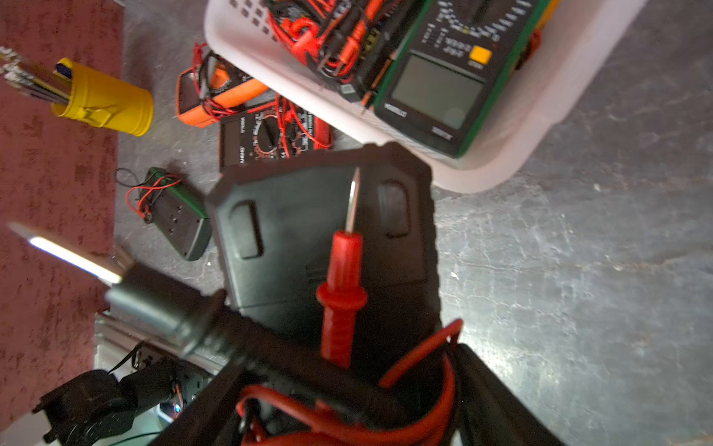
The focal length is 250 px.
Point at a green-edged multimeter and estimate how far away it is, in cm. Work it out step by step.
Location: (449, 73)
Endpoints: (411, 30), (505, 82)
Apparent size = √((505 - 411)² + (82 - 30)²) = 107 px
Physical size ≈ 8.2 cm
Distance from the camera = focal length × physical size / apparent size = 250 × 8.2 / 107 = 19.2 cm
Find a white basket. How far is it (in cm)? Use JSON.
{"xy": [588, 25], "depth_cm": 13.7}
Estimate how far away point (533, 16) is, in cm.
17.0
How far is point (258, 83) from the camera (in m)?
0.345
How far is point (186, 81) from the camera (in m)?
0.394
